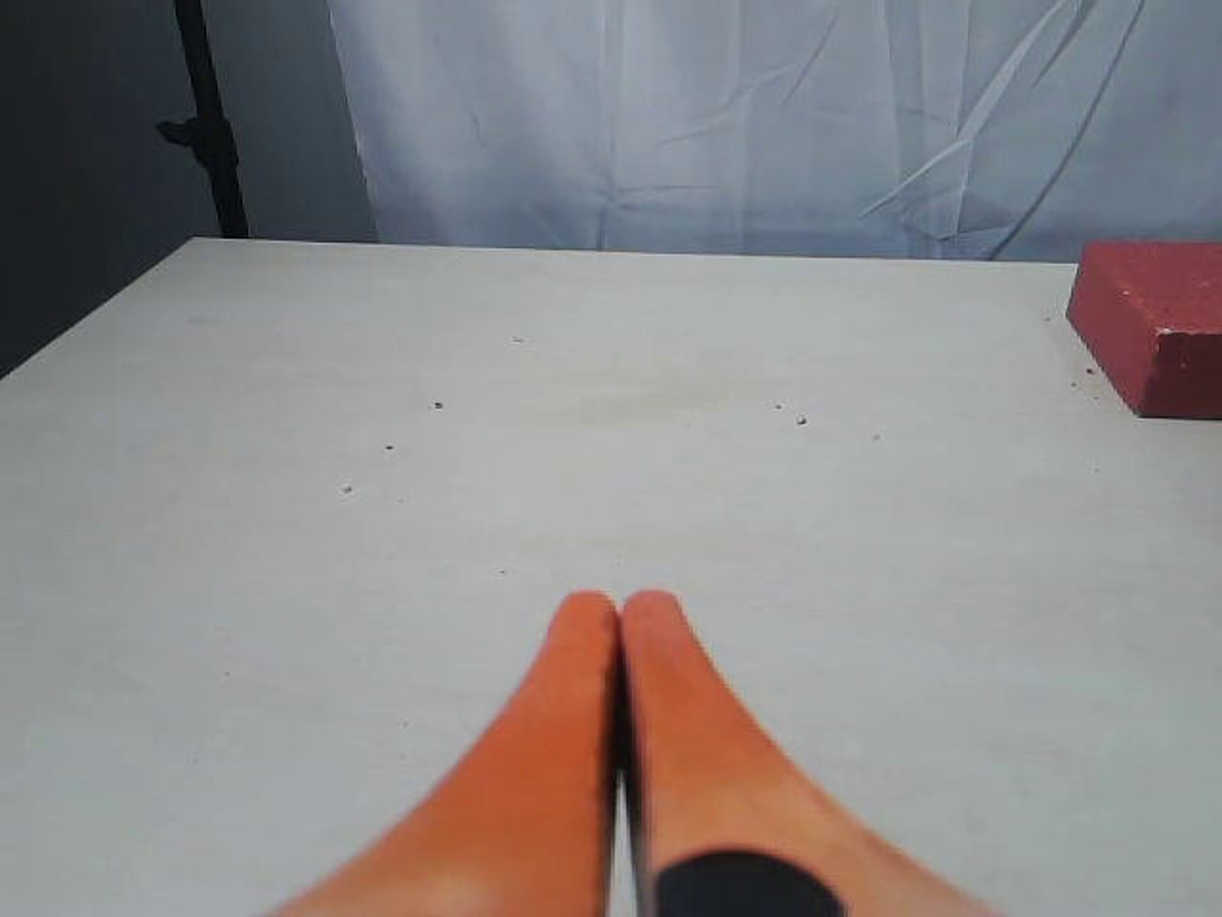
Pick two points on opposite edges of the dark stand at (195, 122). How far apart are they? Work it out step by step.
Real size ≈ 4.8 cm
Edge pixels: (160, 131), (225, 115)
Size in the image = sqrt((225 - 160)^2 + (131 - 115)^2) = 67 px
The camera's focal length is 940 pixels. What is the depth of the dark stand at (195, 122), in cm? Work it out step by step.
Distance = focal length * real size / size in the image = 940 * 4.8 / 67 = 67.3 cm
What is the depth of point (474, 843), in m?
0.066
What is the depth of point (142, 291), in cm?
65.1
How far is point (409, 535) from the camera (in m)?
0.421
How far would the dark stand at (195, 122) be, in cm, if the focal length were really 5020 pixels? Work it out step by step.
Distance = focal length * real size / size in the image = 5020 * 4.8 / 67 = 359.6 cm
